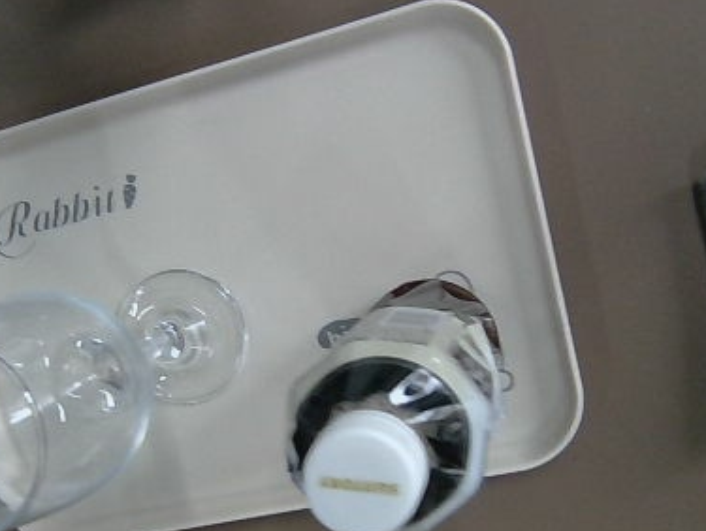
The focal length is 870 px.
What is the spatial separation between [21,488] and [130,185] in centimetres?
21.8

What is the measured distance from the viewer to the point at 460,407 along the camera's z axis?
0.822 ft

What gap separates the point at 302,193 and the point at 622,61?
157mm

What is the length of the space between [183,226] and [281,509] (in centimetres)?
15.1

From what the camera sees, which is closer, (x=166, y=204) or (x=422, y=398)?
(x=422, y=398)

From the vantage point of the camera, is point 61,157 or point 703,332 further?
point 61,157

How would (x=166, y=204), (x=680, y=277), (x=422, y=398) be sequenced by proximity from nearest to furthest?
(x=422, y=398), (x=680, y=277), (x=166, y=204)

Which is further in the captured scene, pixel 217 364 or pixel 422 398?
pixel 217 364

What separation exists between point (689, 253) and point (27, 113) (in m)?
0.331

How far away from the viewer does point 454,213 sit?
16.39 inches

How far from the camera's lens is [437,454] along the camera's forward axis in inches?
9.61

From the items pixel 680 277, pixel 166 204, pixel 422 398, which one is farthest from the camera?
pixel 166 204

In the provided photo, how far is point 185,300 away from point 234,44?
12.8 centimetres

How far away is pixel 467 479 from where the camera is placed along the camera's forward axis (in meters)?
0.251

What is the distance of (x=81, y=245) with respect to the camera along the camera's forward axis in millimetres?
447

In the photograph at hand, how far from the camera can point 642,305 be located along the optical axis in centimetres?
40.8

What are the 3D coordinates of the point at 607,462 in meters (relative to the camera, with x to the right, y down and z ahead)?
(0.121, 0.094, 0.415)

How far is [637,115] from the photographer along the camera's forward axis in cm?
40.2

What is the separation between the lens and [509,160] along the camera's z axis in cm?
41.0

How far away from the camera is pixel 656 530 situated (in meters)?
0.414

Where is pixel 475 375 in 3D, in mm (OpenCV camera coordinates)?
(39, 35, 276)

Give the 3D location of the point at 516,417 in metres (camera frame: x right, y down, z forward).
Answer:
(0.079, 0.073, 0.419)

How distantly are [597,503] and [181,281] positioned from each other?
9.11 inches
